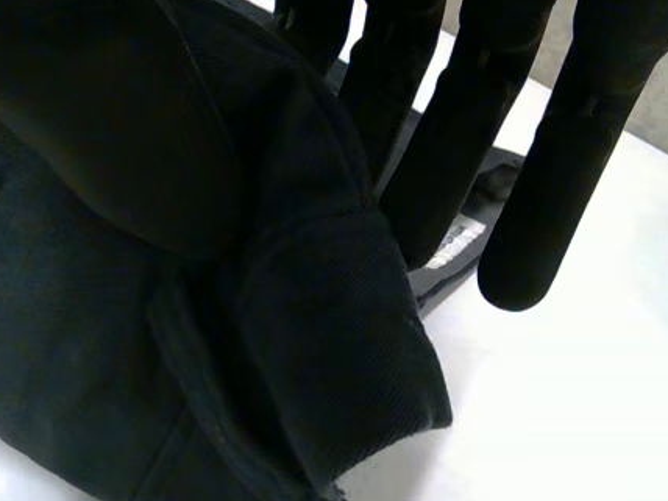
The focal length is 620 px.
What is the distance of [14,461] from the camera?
158 mm

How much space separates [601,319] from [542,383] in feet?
0.257

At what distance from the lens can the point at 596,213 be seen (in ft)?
1.401

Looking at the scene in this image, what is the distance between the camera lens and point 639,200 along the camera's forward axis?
485 mm

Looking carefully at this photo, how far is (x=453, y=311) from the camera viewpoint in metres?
0.275

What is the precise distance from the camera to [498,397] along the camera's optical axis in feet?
0.791

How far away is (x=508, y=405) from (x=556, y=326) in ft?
0.230

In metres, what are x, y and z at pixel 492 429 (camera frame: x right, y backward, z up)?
(0.059, -0.226, -0.067)

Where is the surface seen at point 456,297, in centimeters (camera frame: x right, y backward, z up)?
(5.7, -28.5, -2.2)

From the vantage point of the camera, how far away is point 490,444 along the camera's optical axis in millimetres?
220

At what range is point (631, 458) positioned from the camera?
242 mm

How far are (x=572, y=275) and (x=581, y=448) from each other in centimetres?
12.7

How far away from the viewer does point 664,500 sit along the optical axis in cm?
23.1

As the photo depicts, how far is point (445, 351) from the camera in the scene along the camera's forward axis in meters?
0.252

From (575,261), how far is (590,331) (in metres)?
0.062

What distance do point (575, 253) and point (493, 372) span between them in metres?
0.142

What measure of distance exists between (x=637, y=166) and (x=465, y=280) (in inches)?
13.72

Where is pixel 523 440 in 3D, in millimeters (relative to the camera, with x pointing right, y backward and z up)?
(71, -227, -71)
